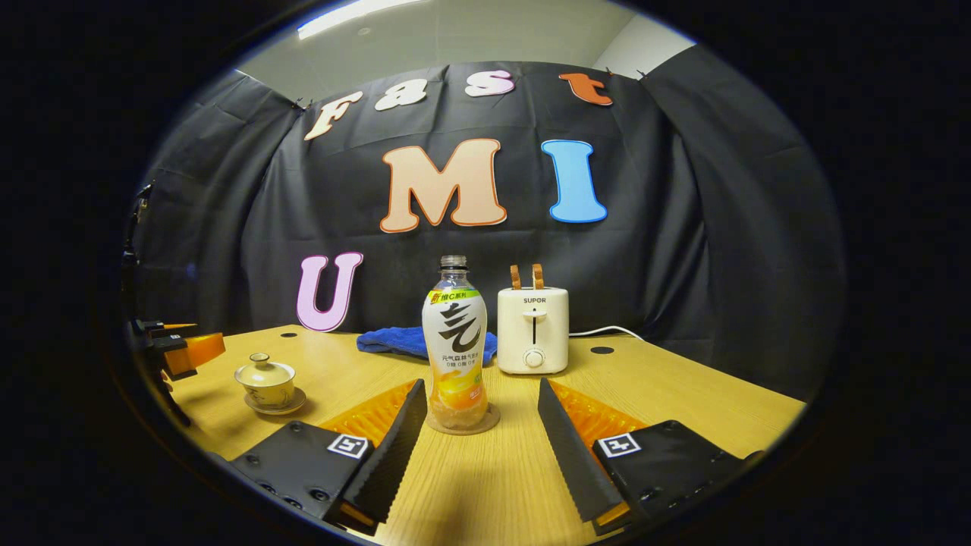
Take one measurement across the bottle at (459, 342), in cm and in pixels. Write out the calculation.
True size ≈ 5.7 cm
Opposite edges: (426, 343), (484, 342)
Size in pixels = √((484 - 426)² + (343 - 342)²) = 58 px
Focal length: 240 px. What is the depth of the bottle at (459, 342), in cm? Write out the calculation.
Distance = focal length · true size / size in pixels = 240 · 5.7 / 58 = 23.6 cm
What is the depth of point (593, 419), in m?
0.10
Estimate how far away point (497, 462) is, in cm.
17.2
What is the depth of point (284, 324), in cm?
74.6
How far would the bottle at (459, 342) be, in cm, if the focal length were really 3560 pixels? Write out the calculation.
Distance = focal length · true size / size in pixels = 3560 · 5.7 / 58 = 349.9 cm
